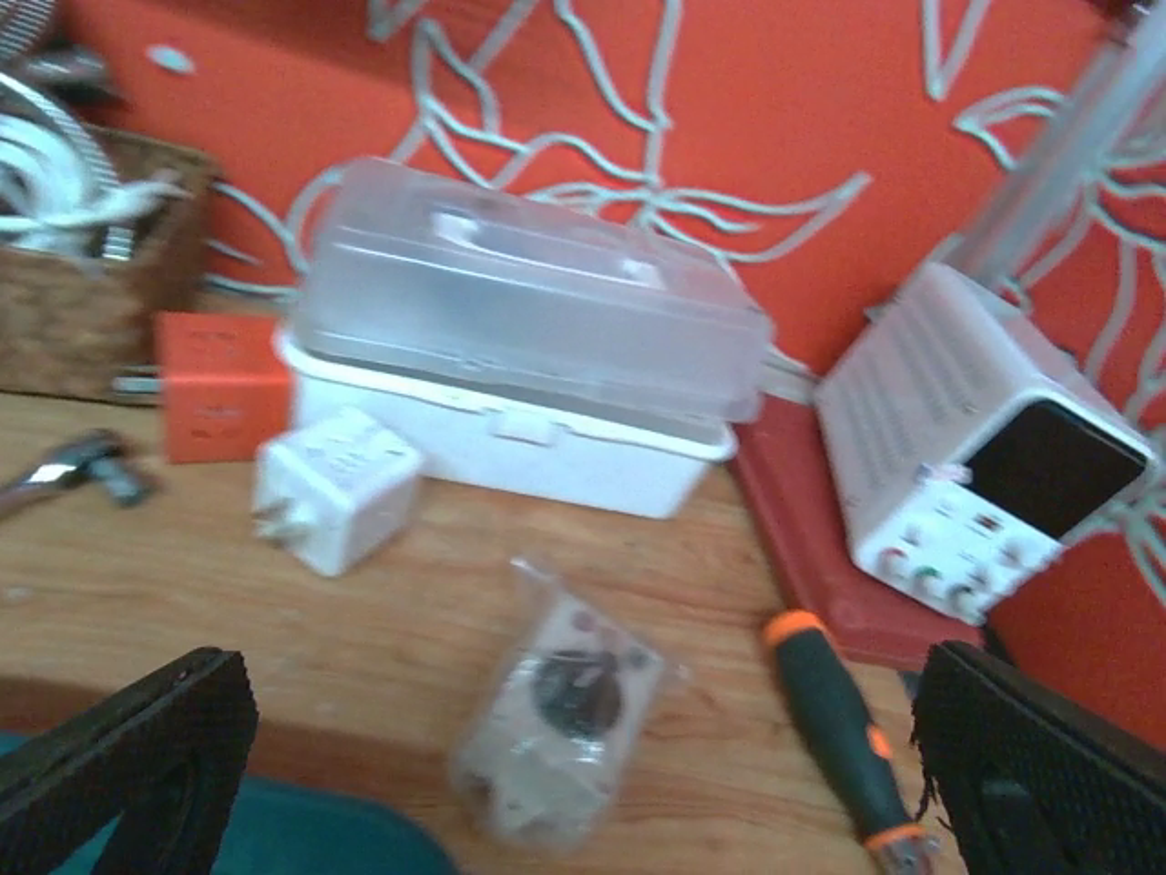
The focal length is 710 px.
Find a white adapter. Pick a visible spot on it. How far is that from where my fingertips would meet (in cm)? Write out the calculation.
Where the fingertips would meet: at (583, 678), depth ≈ 9.6 cm
White adapter: at (337, 478), depth ≈ 32.4 cm
Ahead = object depth − fingertip depth = 32.4 − 9.6 = 22.8 cm
Right of the fingertips ≈ -11.1 cm
Down from the fingertips ≈ -1.3 cm
Distance = √(ahead² + right² + down²) = √(22.8² + (-11.1)² + (-1.3)²) = 25.4 cm
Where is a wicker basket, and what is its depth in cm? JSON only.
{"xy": [75, 318], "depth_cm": 33.5}
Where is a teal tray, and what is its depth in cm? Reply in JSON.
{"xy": [285, 830], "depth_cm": 21.1}
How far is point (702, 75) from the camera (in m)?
0.470
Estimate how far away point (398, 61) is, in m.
0.452
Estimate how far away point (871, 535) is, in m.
0.411
